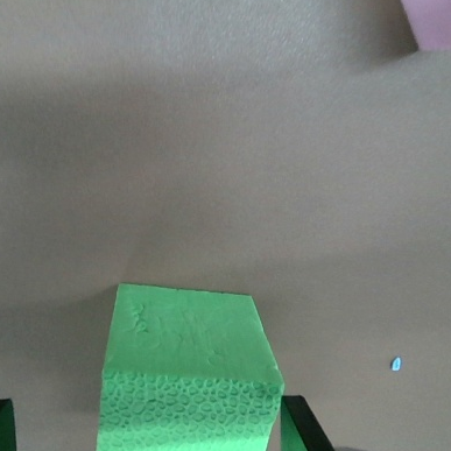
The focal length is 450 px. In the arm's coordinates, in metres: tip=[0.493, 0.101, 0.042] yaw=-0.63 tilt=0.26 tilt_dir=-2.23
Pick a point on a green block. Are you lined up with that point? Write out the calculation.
Green block: at (194, 381)
Going straight down, the gripper lands at: (147, 404)
Gap right in the image: about 0.015 m
Gap up in the image: about 0.021 m
Image right, in the arm's axes = (cos(yaw), sin(yaw)) = (cos(-0.63), sin(-0.63)) = (0.808, -0.589)
Image up, in the arm's axes = (-sin(yaw), cos(yaw)) = (0.589, 0.808)
Move = gap right * image right + gap up * image up = 0.015 * (0.808, -0.589) + 0.021 * (0.589, 0.808) = (0.024, 0.008) m
New position = tip + move = (0.493, 0.101) + (0.024, 0.008) = (0.517, 0.109) m
Distance to move = sqrt(0.024^2 + 0.008^2) = 0.025 m
Lined up (within 0.02 m)? 0.025 >= 0.02, so no
